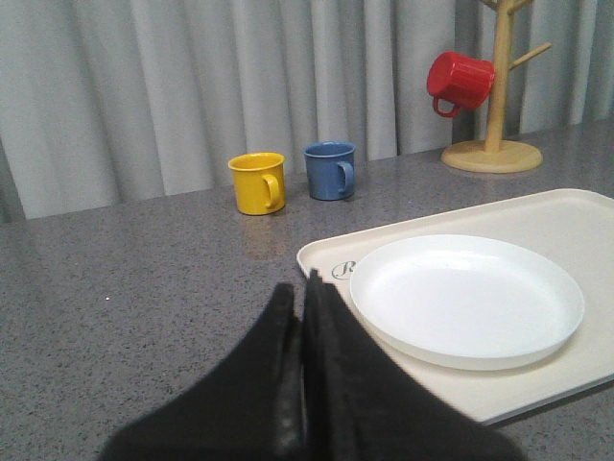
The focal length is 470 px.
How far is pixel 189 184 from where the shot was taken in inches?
29.44

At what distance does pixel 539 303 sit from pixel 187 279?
1.089 ft

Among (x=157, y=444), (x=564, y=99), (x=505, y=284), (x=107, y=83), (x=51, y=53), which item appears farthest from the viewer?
(x=564, y=99)

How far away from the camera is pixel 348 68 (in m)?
0.77

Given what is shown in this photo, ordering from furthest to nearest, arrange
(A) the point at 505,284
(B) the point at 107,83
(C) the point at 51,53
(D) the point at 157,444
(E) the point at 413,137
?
(E) the point at 413,137, (B) the point at 107,83, (C) the point at 51,53, (A) the point at 505,284, (D) the point at 157,444

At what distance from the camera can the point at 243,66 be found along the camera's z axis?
2.329ft

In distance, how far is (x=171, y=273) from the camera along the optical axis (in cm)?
50.7

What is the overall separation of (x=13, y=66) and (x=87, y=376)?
0.46 metres

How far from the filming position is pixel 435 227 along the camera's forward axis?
21.59 inches

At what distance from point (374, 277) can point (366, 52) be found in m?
0.45

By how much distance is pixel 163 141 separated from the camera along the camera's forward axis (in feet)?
2.33

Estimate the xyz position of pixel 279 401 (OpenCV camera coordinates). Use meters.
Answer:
(-0.004, 0.028, 0.068)

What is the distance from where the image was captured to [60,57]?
0.63 m

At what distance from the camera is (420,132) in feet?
2.76

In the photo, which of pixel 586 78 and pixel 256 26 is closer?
pixel 256 26

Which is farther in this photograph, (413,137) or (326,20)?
(413,137)

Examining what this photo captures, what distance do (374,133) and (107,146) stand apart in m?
0.43

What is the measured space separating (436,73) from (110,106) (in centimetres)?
48.6

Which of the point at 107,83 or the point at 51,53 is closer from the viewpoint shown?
the point at 51,53

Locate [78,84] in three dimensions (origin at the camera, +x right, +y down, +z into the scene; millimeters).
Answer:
(-317, -171, 654)

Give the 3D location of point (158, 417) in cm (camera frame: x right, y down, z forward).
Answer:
(-2.0, 2.7, 6.2)

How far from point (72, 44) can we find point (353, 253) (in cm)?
47.2

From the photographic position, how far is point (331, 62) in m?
0.74
